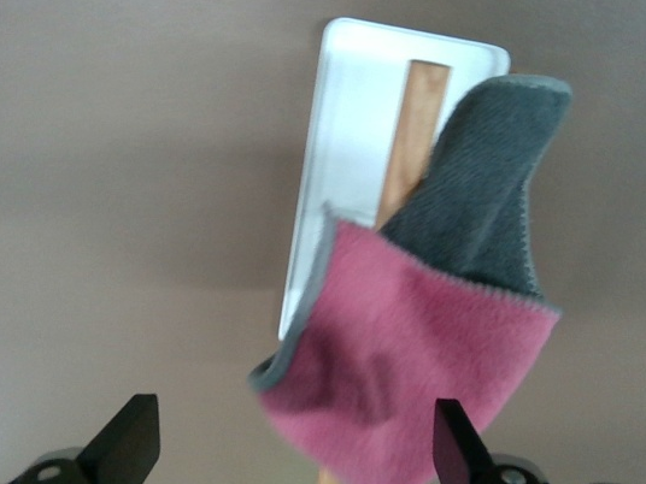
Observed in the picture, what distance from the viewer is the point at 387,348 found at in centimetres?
16.1

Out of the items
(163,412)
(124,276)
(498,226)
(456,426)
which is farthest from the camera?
(163,412)

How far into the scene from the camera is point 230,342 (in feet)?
1.252

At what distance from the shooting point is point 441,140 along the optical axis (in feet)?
0.577

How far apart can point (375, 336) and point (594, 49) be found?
0.229 metres

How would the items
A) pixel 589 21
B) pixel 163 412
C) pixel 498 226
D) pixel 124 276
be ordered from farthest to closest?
pixel 163 412 > pixel 124 276 > pixel 589 21 > pixel 498 226

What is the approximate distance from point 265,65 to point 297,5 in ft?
0.121

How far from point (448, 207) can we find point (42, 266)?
1.007 ft

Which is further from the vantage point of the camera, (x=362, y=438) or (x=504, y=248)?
(x=504, y=248)

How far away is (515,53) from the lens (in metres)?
0.270

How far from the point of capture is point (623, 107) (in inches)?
11.26

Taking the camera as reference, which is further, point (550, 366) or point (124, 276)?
point (550, 366)

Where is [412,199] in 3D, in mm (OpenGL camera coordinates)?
(33, 16, -174)

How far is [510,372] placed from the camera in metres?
0.174

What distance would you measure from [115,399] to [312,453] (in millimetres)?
323

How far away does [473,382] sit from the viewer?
0.170 metres

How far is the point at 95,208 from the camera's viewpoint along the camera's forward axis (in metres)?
0.320

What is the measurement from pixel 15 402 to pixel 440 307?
420 millimetres

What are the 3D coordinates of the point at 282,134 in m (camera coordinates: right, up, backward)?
(-0.025, 0.068, -0.294)

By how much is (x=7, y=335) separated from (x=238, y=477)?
25.6 cm

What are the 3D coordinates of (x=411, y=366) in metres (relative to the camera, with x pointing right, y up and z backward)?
(0.031, -0.044, -0.164)

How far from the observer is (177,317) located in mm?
368
